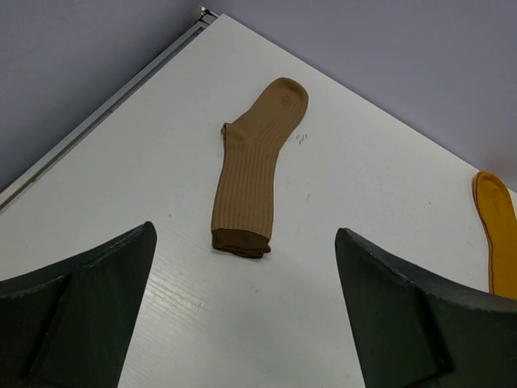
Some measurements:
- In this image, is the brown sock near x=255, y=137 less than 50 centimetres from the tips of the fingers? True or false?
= true
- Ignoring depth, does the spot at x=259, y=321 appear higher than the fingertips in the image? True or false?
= false
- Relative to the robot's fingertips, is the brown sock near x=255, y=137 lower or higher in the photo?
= higher
